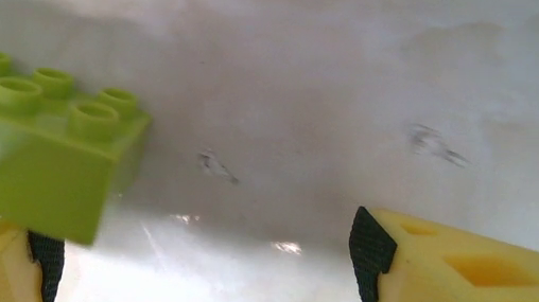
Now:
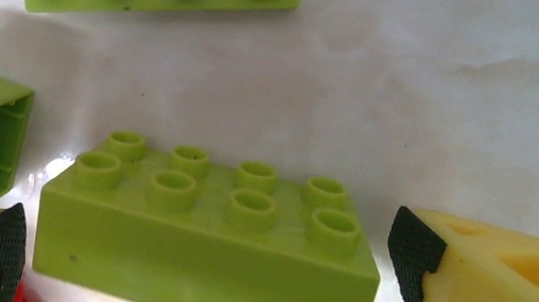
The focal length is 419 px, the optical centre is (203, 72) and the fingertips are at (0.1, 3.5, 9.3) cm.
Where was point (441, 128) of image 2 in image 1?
[236, 46]
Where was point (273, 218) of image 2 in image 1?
[38, 103]
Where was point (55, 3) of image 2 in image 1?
out of view
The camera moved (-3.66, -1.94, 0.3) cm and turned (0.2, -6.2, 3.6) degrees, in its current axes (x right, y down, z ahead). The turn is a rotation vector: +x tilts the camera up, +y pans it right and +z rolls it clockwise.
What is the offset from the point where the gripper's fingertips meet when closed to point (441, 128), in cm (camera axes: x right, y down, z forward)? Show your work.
Match in image 1: (236, 46)
Lens distortion: small
With the camera's turn undone = (236, 46) rotated by (-0.2, 6.2, -3.6) degrees = (280, 44)
Shift in x = 280 - 441 = -161 px
Pixels from centre = 280 - 203 = 77 px
Depth = (focal length * move right - pixels from centre * move ahead) / shift = (419 * (-3.66) - 77 * 0.3) / (-161) = (-1533.54 - 23.1) / (-161) = -1556.64 / (-161) = 9.7 cm
Right of the camera = (x - centre x) * depth / focal length = (441 - 203) * 9.7 / 419 = 5.5 cm
Down from the camera = (y - centre y) * depth / focal length = (128 - 72) * 9.7 / 419 = 1.3 cm
Offset = (right, down, depth) - fingertips = (5.5, 1.3, 9.7) - (0.1, 3.5, 9.3) = (5.4, -2.2, 0.4) cm
Between the fingers? no
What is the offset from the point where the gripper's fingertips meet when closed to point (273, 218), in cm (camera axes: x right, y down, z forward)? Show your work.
Match in image 1: (38, 103)
Lens distortion: small
With the camera's turn undone = (38, 103) rotated by (-0.2, 6.2, -3.6) degrees = (91, 112)
Shift in x = 91 - 273 = -182 px
Pixels from centre = 91 - 203 = -112 px
Depth = (focal length * move right - pixels from centre * move ahead) / shift = (419 * (-3.66) - (-112) * 0.3) / (-182) = (-1533.54 - (-33.6)) / (-182) = -1499.94 / (-182) = 8.2 cm
Right of the camera = (x - centre x) * depth / focal length = (273 - 203) * 8.2 / 419 = 1.4 cm
Down from the camera = (y - centre y) * depth / focal length = (218 - 72) * 8.2 / 419 = 2.9 cm
Offset = (right, down, depth) - fingertips = (1.4, 2.9, 8.2) - (0.1, 3.5, 9.3) = (1.3, -0.6, -1.1) cm
Between the fingers? maybe
